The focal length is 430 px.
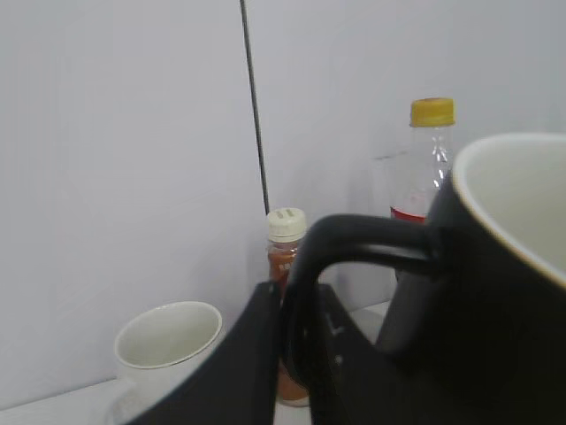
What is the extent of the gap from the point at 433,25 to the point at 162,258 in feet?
1.15

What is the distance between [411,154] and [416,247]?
0.26 meters

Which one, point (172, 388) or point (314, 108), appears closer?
point (172, 388)

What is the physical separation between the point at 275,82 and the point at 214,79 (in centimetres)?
5.6

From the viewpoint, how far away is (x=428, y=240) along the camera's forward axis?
3.68 inches

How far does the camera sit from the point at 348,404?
2.58 inches

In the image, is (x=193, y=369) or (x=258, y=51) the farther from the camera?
(x=258, y=51)

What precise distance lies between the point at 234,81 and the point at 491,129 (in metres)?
0.30

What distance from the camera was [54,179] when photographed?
0.36 metres

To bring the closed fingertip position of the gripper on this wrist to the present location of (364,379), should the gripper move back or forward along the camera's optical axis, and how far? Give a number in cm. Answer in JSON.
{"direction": "back", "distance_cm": 4.7}

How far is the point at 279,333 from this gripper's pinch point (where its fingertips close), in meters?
0.02

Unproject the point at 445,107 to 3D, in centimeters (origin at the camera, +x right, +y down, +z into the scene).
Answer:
(11.6, -6.5, 31.4)

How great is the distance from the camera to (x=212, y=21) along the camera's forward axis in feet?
1.21

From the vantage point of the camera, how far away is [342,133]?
432mm

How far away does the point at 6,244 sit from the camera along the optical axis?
1.189 ft

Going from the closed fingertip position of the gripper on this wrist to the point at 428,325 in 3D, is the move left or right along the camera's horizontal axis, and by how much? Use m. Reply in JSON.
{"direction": "right", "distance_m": 0.030}

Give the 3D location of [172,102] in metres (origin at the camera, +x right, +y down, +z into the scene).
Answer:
(-0.095, -0.082, 0.374)

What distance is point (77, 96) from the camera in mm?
350

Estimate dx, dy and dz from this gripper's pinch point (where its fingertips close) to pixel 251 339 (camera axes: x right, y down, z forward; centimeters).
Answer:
(-0.9, -0.7, -3.3)

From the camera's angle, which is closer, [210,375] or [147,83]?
[210,375]

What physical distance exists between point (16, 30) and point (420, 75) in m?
0.36

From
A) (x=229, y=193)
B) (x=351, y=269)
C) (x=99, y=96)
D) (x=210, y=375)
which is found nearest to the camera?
(x=210, y=375)

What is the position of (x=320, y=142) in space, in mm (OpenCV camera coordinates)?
(37, -55, 427)

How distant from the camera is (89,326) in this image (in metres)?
0.40

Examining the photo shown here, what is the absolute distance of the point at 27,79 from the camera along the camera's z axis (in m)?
0.34

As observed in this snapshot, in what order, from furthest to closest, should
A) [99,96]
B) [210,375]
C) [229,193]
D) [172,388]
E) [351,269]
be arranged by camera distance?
[351,269] → [229,193] → [99,96] → [172,388] → [210,375]

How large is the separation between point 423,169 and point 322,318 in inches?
10.55
